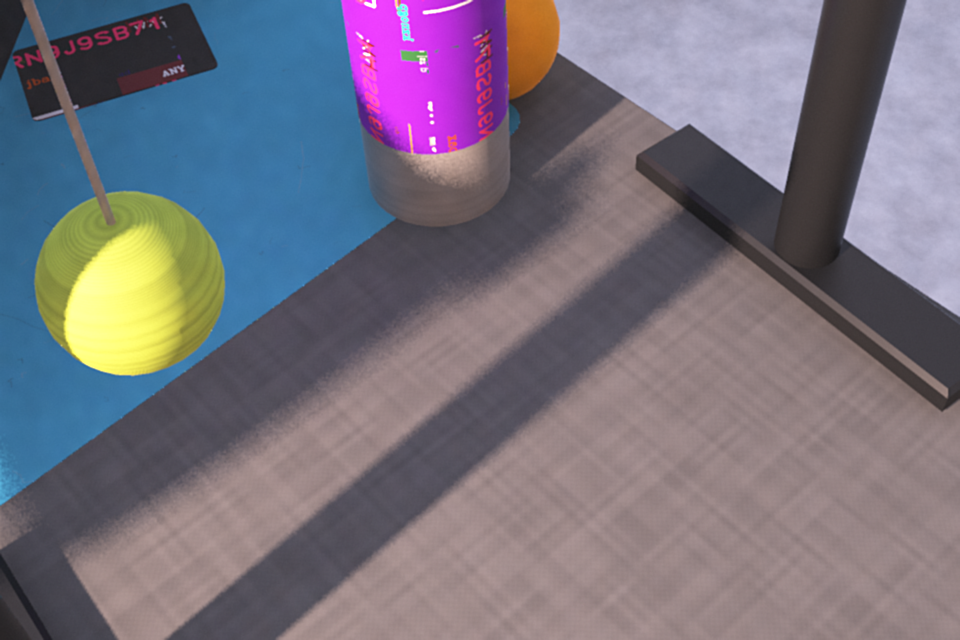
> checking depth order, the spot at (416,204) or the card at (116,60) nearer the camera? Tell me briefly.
The spot at (416,204), by the look of it.
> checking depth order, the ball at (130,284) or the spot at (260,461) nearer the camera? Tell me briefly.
The ball at (130,284), by the look of it.
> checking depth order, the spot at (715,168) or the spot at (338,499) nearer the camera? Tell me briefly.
The spot at (338,499), by the look of it.
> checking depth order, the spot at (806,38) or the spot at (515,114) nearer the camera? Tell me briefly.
The spot at (515,114), by the look of it.
